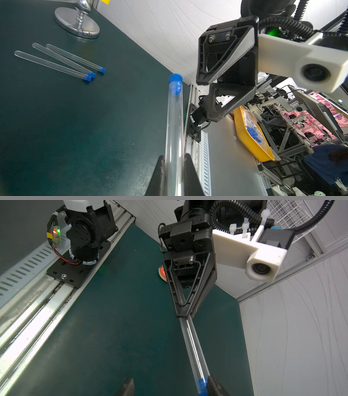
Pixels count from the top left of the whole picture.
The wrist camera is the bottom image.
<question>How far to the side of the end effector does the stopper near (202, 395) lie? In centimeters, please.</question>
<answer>Approximately 2.9 centimeters right.</answer>
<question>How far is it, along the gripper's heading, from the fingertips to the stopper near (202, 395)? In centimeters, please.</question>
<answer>The stopper near (202, 395): 0.8 centimeters.</answer>
